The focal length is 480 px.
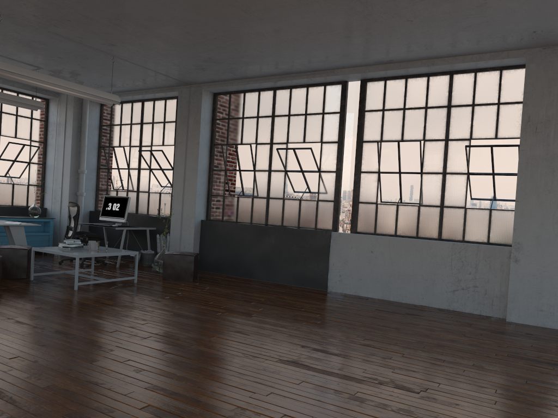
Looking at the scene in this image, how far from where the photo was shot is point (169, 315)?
4989mm

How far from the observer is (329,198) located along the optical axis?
741 cm

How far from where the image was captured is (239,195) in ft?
27.8

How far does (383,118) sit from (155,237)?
15.6 feet

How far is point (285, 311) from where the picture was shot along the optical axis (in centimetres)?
557

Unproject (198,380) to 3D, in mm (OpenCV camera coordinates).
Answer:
(-534, 1050, 3211)

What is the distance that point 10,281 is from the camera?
20.9ft

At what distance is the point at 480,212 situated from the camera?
6287 millimetres

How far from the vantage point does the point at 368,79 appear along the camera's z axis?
7076 millimetres

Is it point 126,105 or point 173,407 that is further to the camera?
point 126,105

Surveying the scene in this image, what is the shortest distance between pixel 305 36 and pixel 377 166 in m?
2.19

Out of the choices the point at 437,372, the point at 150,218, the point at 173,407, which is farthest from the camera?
the point at 150,218

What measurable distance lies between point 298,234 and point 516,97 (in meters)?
3.52

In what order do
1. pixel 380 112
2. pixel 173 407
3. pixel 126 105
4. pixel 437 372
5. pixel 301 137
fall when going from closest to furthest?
pixel 173 407 → pixel 437 372 → pixel 380 112 → pixel 301 137 → pixel 126 105

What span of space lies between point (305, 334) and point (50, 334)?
7.32 ft

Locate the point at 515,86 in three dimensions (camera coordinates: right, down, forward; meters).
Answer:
(2.98, -1.71, 6.09)

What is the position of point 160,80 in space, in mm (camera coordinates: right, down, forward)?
(-2035, -2444, 8294)

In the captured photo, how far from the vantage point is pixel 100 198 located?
33.4 feet

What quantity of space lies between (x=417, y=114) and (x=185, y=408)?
5.34m

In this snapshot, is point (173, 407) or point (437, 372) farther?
point (437, 372)

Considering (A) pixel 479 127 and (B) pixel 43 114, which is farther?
(B) pixel 43 114

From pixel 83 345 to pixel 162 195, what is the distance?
568cm

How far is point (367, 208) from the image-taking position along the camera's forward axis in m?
7.09
